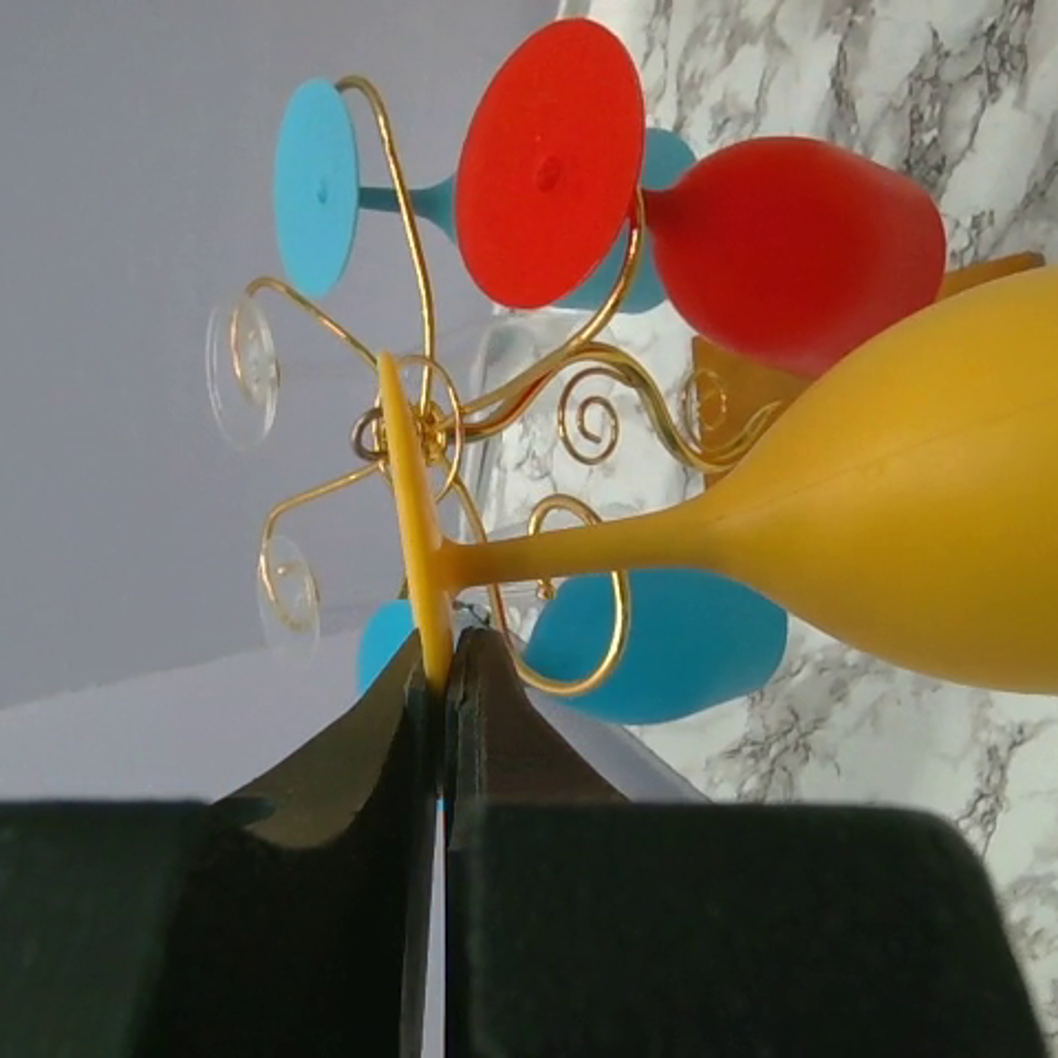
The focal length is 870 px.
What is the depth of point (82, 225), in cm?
56.1
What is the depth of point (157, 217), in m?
0.59
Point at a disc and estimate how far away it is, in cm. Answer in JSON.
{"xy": [318, 155], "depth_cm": 31.3}
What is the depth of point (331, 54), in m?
0.60
